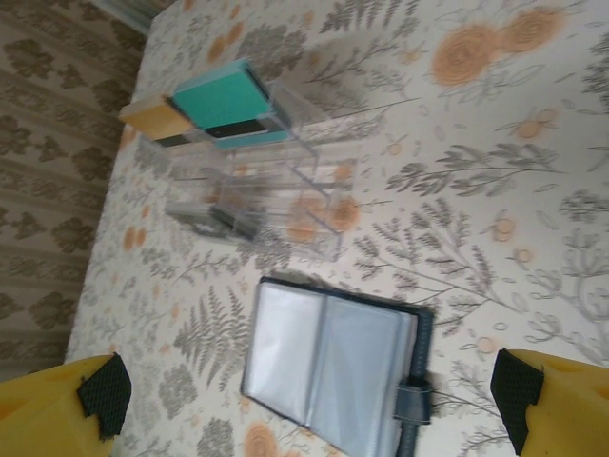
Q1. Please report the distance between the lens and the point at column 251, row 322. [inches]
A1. 13.3 in.

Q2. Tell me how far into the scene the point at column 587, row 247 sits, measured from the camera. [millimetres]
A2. 188 mm.

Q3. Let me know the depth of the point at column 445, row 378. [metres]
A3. 0.220 m.

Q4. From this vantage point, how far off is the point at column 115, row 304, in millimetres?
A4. 545 mm.

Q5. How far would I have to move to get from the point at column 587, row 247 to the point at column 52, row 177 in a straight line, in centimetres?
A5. 77.7 cm.

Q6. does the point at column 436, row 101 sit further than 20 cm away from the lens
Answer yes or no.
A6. Yes.

